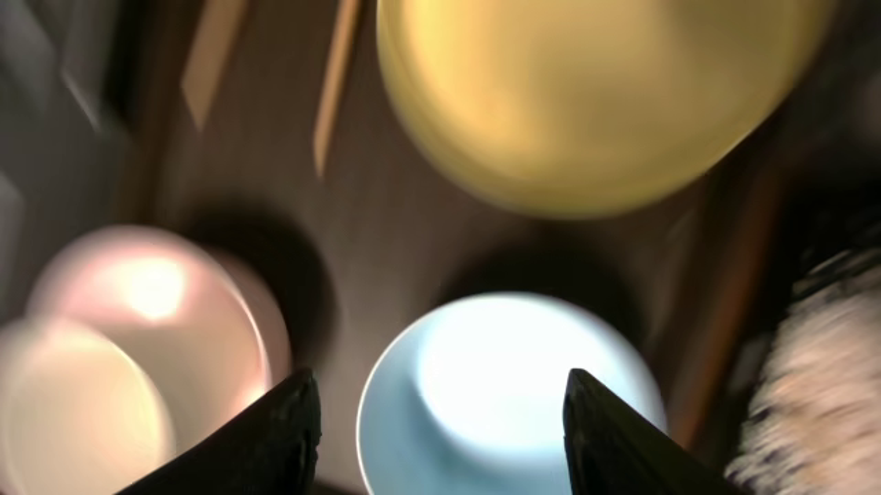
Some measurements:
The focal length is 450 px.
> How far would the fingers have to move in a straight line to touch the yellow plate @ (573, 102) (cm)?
17.6
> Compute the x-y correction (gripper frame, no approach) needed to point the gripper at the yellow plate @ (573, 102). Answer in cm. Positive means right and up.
(6.6, 4.4)
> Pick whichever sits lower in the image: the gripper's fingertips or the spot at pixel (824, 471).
the spot at pixel (824, 471)
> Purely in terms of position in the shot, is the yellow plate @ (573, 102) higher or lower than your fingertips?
higher
